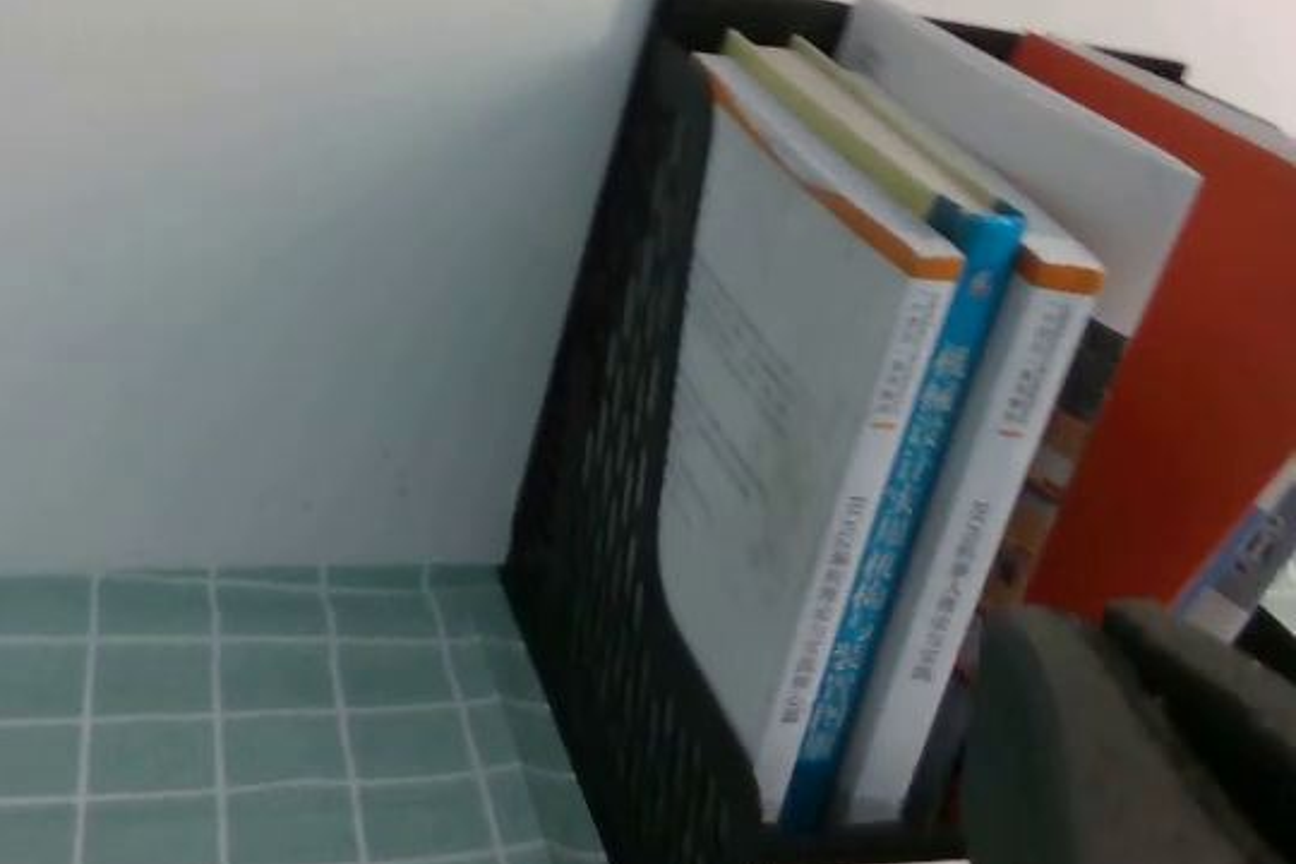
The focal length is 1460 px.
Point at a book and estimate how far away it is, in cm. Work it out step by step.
Position in the image: (819, 282)
Opposite edges: (773, 815), (832, 155)
Apparent size = sqrt((832 - 773)^2 + (815 - 155)^2) = 663 px
Real size: about 20.3 cm
Depth = focal length * real size / apparent size = 1460 * 20.3 / 663 = 44.7 cm
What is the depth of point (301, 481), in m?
0.646
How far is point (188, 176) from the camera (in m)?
0.560
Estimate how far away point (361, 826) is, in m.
0.540
